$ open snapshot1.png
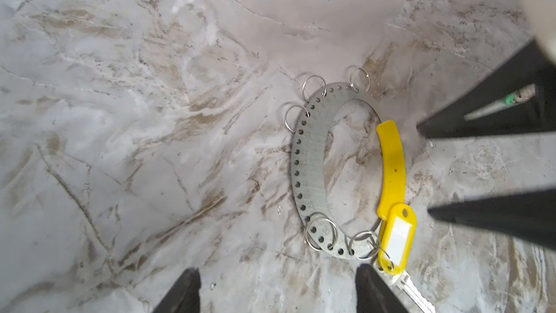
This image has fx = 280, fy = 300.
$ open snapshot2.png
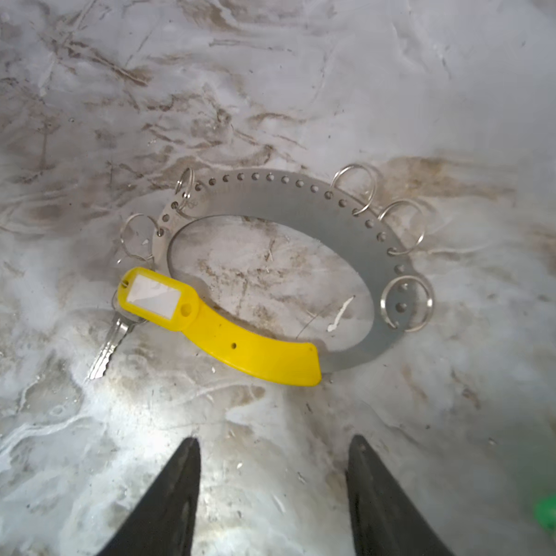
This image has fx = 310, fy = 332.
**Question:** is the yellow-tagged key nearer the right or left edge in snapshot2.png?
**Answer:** left

